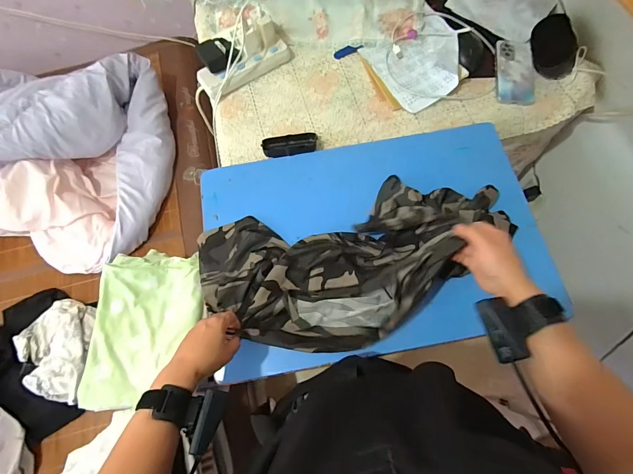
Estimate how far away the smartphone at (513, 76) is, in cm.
73.8
